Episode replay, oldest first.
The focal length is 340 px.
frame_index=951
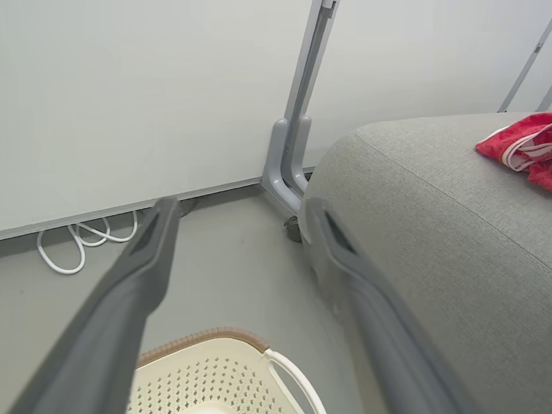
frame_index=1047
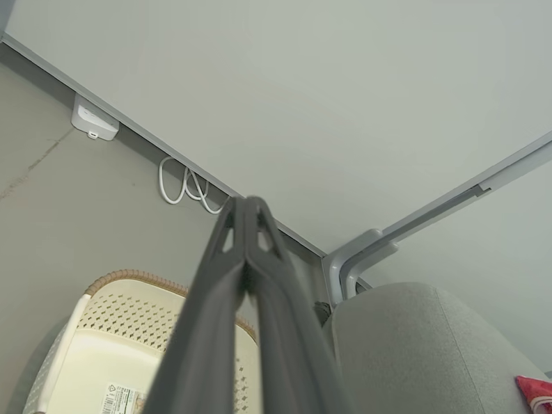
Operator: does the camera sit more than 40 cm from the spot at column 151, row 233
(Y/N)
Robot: Y
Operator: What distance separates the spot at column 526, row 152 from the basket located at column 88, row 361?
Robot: Estimated: 91.4 cm.
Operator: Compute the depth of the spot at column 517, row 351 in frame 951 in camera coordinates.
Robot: About 38.0 cm.
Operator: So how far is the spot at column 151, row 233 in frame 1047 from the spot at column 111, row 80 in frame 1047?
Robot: Around 30.9 cm.
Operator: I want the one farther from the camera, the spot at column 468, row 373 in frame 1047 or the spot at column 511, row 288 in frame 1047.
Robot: The spot at column 511, row 288 in frame 1047 is the farther one.
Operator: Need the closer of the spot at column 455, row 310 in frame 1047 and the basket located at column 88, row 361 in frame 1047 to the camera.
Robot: The basket located at column 88, row 361 in frame 1047 is closest.
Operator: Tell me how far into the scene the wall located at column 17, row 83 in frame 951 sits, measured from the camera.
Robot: About 44.4 cm from the camera.
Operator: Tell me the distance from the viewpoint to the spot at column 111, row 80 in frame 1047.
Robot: It's about 62.4 cm away.
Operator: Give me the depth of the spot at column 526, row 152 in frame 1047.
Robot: Somewhere near 75.4 cm.
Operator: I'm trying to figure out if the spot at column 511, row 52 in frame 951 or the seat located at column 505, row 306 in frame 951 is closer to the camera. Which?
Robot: The seat located at column 505, row 306 in frame 951, it seems.
